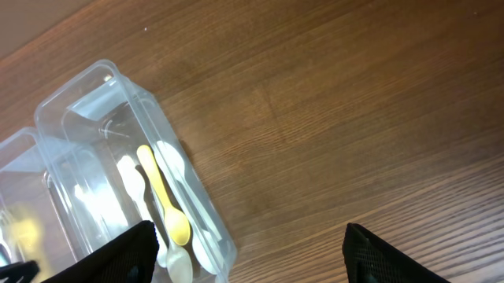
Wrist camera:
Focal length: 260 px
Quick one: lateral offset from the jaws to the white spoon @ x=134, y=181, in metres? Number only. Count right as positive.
-0.181
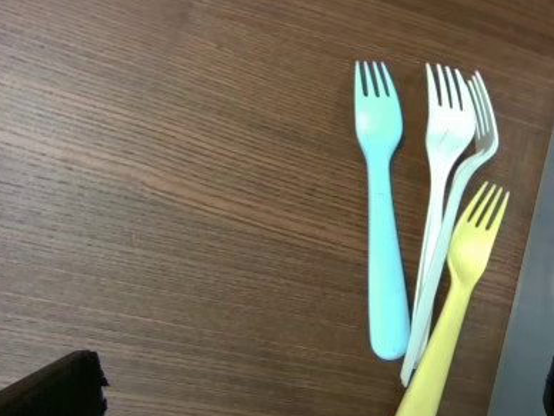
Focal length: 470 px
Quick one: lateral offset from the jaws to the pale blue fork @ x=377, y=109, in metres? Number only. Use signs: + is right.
0.027
